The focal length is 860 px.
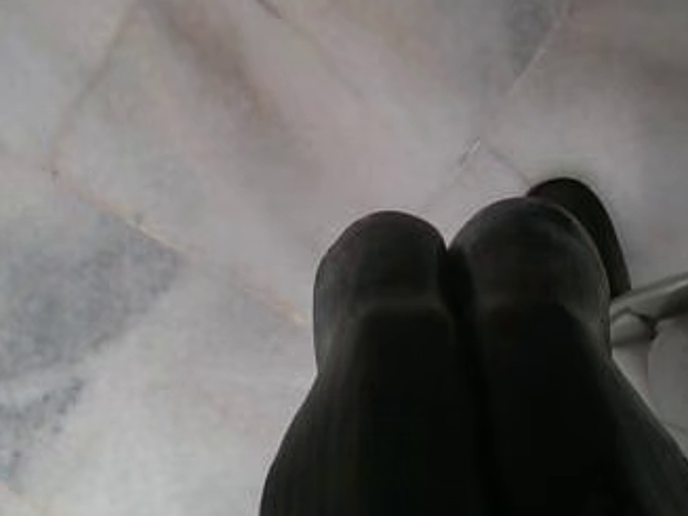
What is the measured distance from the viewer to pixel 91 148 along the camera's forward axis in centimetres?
66.6

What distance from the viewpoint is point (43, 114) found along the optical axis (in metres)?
0.669

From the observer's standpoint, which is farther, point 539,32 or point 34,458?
point 34,458

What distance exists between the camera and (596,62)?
0.592 m

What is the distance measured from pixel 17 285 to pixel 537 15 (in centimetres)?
44.1

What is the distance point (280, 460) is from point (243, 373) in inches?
23.85

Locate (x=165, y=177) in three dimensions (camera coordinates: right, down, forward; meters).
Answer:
(-0.132, -0.060, 0.659)

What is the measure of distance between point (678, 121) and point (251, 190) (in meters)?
0.306

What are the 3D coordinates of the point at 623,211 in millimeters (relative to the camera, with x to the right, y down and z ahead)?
(195, -32, 600)

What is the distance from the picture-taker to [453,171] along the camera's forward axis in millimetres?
617

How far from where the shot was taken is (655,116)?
0.588 m

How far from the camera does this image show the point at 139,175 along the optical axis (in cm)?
66.2

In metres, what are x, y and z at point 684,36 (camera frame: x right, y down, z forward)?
(0.233, -0.151, 0.580)

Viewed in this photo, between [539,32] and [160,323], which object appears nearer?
[539,32]

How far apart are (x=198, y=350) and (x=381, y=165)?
0.199m

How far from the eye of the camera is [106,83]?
65.7 cm

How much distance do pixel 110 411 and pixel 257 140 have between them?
243mm

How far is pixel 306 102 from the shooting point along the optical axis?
0.632 metres

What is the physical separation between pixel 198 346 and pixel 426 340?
61.5 cm

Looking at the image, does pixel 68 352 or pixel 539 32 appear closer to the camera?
pixel 539 32

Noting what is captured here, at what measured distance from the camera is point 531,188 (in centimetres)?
60.9
